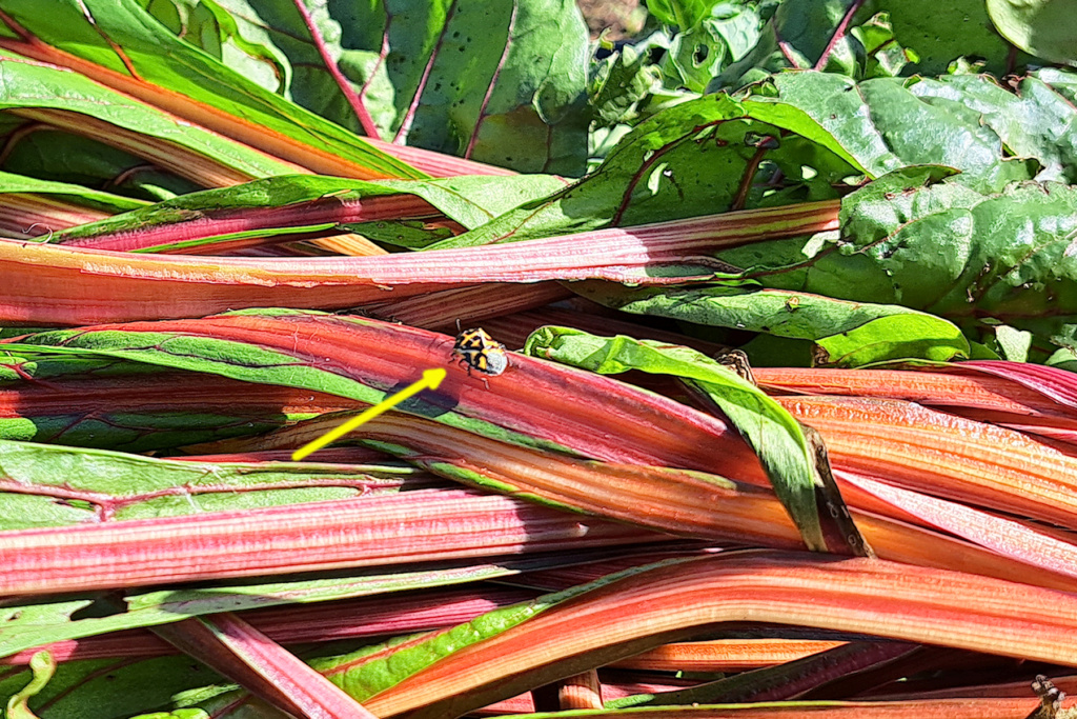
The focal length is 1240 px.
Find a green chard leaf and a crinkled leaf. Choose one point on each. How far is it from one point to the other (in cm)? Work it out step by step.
Green chard leaf: at (800, 321), depth ≈ 21.0 cm
Crinkled leaf: at (320, 205), depth ≈ 22.7 cm
Difference across the image ≈ 8.7 cm
Depth difference = 22.7 - 21.0 = 1.7 cm
Straight-line distance = √(difference across the image² + depth difference²) = √(8.7² + 1.7²) = 8.9 cm
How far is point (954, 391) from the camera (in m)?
0.210
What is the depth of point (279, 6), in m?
0.263
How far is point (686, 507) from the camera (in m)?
0.196
